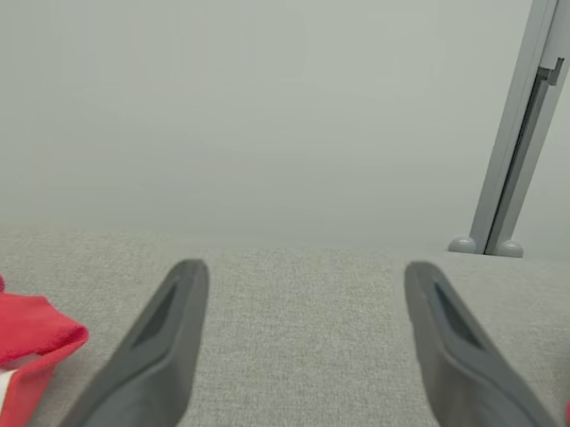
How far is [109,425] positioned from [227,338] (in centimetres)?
25.0

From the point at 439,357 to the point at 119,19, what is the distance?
67.6 cm

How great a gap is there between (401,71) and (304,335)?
0.44 metres

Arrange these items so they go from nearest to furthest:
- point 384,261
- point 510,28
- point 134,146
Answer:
point 384,261
point 510,28
point 134,146

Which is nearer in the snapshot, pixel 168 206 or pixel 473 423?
pixel 473 423

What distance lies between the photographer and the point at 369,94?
67.5 centimetres

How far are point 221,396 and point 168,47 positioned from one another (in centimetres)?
51.4

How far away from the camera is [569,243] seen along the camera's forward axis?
29.51 inches

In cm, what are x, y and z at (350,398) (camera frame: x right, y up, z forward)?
(3.5, -9.9, 27.2)

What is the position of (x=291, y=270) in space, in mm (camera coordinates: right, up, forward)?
(6, -44, 401)

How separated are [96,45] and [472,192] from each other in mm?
531

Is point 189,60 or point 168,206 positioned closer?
point 189,60

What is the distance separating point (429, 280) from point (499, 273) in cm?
35.9

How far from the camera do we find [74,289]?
361mm

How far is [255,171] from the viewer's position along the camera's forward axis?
72.9cm

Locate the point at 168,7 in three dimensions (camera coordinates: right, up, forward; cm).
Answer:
(-13.9, 24.8, 65.2)

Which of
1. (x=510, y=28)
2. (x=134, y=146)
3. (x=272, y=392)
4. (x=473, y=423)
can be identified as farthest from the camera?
(x=134, y=146)

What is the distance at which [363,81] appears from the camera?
66.9 centimetres

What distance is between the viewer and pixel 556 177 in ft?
2.32

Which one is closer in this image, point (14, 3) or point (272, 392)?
point (272, 392)

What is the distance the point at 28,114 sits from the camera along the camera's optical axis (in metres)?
0.72

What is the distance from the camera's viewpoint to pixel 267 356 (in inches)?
11.83

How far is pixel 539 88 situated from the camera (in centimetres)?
66.3
